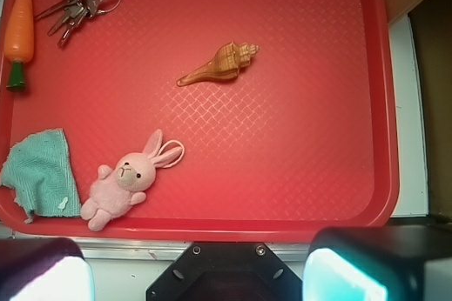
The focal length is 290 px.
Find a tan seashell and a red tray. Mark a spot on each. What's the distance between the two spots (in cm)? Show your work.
Tan seashell: pixel (219, 64), depth ≈ 28.2 cm
Red tray: pixel (287, 139), depth ≈ 29.1 cm
Offset across the image ≈ 10.2 cm
Depth offset = 29.1 - 28.2 = 0.9 cm
Straight-line distance = √(offset across the image² + depth offset²) = √(10.2² + 0.9²) = 10.2 cm
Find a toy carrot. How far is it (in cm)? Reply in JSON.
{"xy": [17, 30], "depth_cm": 29.4}
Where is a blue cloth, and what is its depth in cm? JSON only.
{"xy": [41, 171], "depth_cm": 29.2}
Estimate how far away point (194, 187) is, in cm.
29.0
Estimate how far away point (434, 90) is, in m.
0.282
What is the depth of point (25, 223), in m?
0.281
